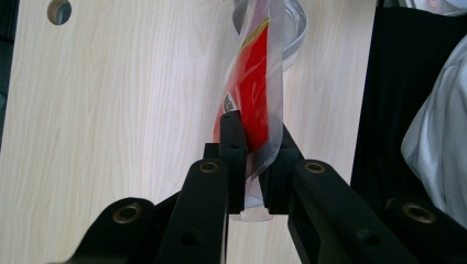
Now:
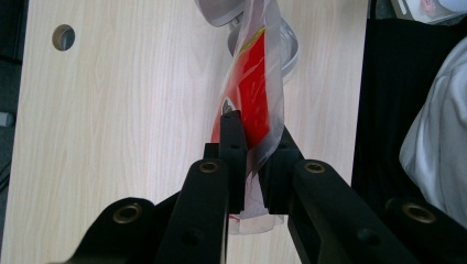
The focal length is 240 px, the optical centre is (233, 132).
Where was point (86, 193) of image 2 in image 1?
[79, 173]
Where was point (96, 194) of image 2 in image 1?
[89, 174]
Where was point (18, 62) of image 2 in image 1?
[11, 41]
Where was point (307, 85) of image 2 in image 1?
[312, 69]
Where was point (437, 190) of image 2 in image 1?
[439, 181]
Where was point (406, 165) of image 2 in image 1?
[408, 156]
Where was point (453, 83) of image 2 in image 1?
[461, 72]
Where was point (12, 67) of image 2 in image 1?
[6, 47]
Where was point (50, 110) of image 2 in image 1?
[43, 87]
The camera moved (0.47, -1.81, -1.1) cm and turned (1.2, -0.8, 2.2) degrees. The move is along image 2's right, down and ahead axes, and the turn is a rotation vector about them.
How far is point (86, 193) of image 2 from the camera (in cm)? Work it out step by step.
In image 1: (79, 173)
Lens distortion: small
Without the rotation = (79, 173) rotated by (-1.2, 0.8, -2.2) degrees = (85, 184)
Disparity in y = 184 - 193 = -9 px, too small to triangulate
Estimated depth ~ 41.8 cm
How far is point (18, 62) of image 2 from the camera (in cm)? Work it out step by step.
In image 1: (11, 41)
Lens distortion: small
Without the rotation = (11, 41) rotated by (-1.2, 0.8, -2.2) degrees = (16, 56)
Disparity in y = 56 - 62 = -6 px, too small to triangulate
Estimated depth ~ 97.3 cm
